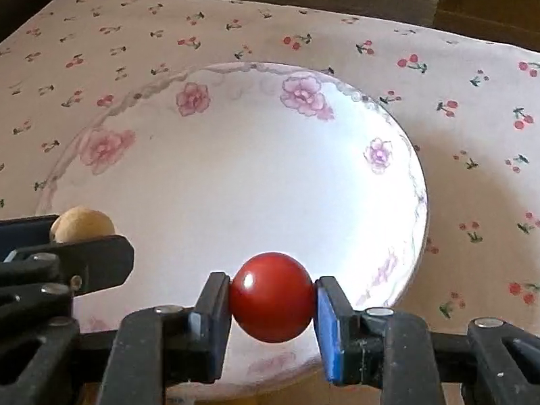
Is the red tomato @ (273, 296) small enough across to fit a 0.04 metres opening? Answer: Yes
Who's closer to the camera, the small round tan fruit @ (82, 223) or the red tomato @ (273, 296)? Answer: The red tomato
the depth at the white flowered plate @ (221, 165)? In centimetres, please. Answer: 27.1 centimetres
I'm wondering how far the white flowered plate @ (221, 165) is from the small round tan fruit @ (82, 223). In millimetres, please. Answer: 105 millimetres
